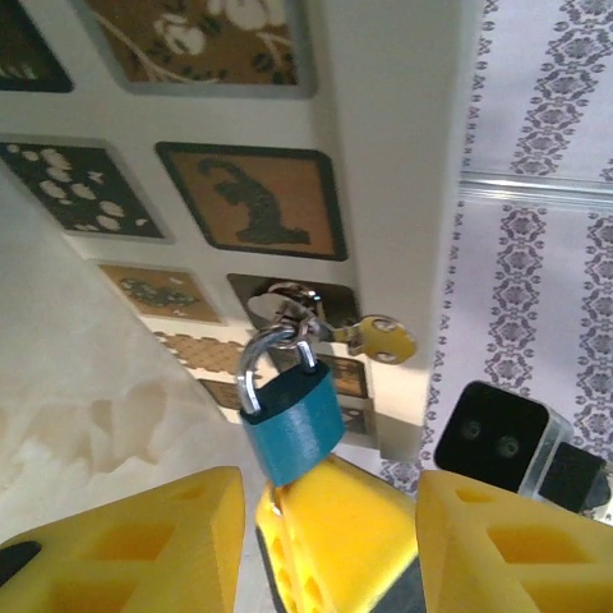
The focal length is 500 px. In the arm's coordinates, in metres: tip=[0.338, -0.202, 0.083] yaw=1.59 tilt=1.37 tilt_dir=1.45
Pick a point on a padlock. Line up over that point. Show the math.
Padlock: at (293, 420)
Where the gripper would land: (13, 433)
Error right in the picture ≈ 0.025 m
Error up in the picture ≈ -0.009 m, ignoring height (the point only appears above the landing spot because of the viewpoint)
Picture right, in the arm's axes = (cos(yaw), sin(yaw)) = (cos(1.59), sin(1.59)) = (-0.019, 1.000)
Picture up, in the arm's axes = (-sin(yaw), cos(yaw)) = (-1.000, -0.019)
Move = error right · picture right + error up · picture up = 0.025 · (-0.019, 1.000) + (-0.009) · (-1.000, -0.019) = (0.009, 0.025) m
New position = tip + move = (0.338, -0.202) + (0.009, 0.025) = (0.347, -0.177) m
Distance to move = √(0.009² + 0.025²) = 0.027 m
Lined up before moving (within 0.02 m)? 0.027 ≥ 0.02, so no
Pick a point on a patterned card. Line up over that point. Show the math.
Patterned card: at (281, 204)
Where the gripper would land: (13, 433)
Error right in the picture ≈ 0.019 m
Error up in the picture ≈ 0.049 m
Picture right, in the arm's axes = (cos(yaw), sin(yaw)) = (cos(1.59), sin(1.59)) = (-0.019, 1.000)
Picture up, in the arm's axes = (-sin(yaw), cos(yaw)) = (-1.000, -0.019)
Move = error right · picture right + error up · picture up = 0.019 · (-0.019, 1.000) + 0.049 · (-1.000, -0.019) = (-0.049, 0.018) m
New position = tip + move = (0.338, -0.202) + (-0.049, 0.018) = (0.289, -0.184) m
Distance to move = √((-0.049)² + 0.018²) = 0.052 m
Lined up before moving (within 0.02 m)? 0.052 ≥ 0.02, so no
